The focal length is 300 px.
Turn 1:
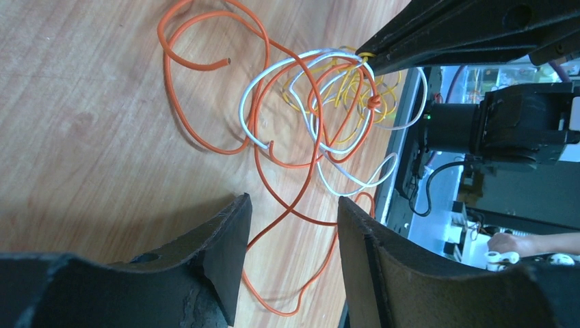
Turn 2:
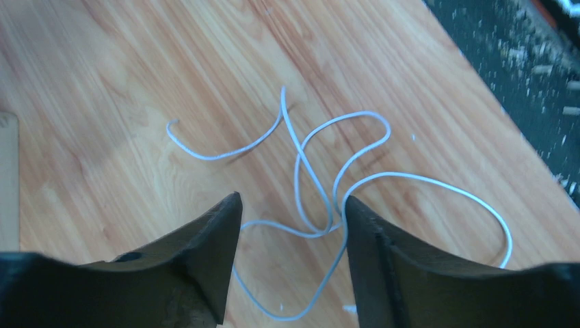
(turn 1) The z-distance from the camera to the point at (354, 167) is 25.9 cm.
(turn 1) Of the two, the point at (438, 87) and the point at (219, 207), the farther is the point at (438, 87).
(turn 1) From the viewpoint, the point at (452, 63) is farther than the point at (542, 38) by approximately 2.8 cm.
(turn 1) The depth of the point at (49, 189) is 8.6 cm.
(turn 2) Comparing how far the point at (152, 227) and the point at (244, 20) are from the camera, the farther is the point at (152, 227).
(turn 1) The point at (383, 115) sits 29.4 cm from the camera.
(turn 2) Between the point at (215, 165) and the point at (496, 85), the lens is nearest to the point at (496, 85).
